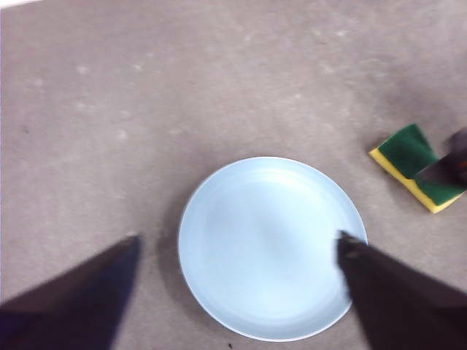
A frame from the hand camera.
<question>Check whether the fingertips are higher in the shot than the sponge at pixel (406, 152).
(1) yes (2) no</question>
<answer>2</answer>
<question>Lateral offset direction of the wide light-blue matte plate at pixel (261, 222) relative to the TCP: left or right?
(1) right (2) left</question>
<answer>1</answer>
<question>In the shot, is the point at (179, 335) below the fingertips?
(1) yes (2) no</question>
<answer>1</answer>
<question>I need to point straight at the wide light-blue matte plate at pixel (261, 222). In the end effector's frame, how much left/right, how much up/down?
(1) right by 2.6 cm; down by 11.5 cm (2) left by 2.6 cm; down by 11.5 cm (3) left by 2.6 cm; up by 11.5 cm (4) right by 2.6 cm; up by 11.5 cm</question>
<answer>1</answer>
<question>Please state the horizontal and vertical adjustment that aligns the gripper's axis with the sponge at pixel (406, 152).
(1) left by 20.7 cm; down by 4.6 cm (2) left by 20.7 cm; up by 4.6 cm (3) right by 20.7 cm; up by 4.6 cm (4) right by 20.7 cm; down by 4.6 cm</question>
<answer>4</answer>
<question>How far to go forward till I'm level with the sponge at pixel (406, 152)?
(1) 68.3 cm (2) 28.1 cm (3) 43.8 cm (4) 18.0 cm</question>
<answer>2</answer>
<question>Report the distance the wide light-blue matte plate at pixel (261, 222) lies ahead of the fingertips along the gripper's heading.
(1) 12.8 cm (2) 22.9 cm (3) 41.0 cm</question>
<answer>2</answer>
